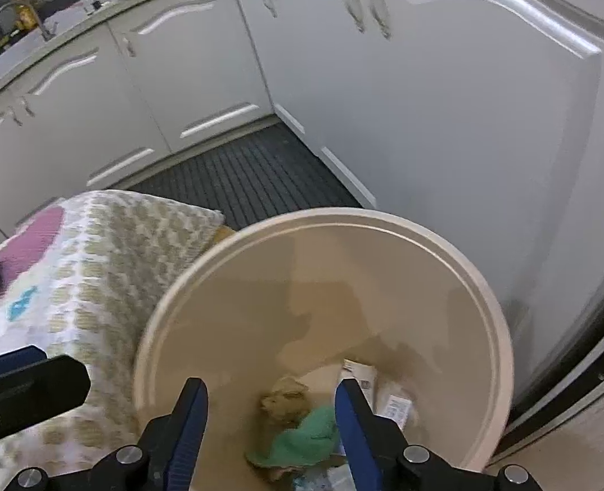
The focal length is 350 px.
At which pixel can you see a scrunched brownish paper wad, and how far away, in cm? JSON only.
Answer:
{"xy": [285, 400], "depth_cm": 40.8}

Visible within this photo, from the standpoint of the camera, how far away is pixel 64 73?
965 mm

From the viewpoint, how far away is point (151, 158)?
1.347 meters

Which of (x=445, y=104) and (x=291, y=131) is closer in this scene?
(x=445, y=104)

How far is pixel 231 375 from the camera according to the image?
1.139ft

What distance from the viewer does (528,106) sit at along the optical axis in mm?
271

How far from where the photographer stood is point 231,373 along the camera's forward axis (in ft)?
1.136

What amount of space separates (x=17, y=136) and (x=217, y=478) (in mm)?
1474

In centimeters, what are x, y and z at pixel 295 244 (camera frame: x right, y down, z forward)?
(-0.6, 0.0, 32.1)

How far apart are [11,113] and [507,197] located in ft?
5.074

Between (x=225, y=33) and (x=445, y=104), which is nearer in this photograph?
(x=445, y=104)

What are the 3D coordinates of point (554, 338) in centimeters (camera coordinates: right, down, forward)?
(32.0, 9.8, 33.9)

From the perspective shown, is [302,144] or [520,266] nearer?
[520,266]

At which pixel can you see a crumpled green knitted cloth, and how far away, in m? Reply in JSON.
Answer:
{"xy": [302, 439], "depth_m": 0.340}

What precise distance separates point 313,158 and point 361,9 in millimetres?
729

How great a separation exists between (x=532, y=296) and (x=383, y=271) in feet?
0.742

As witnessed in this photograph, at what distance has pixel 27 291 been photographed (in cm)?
22.5

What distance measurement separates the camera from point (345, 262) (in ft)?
1.090

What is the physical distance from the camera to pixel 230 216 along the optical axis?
107.2 cm
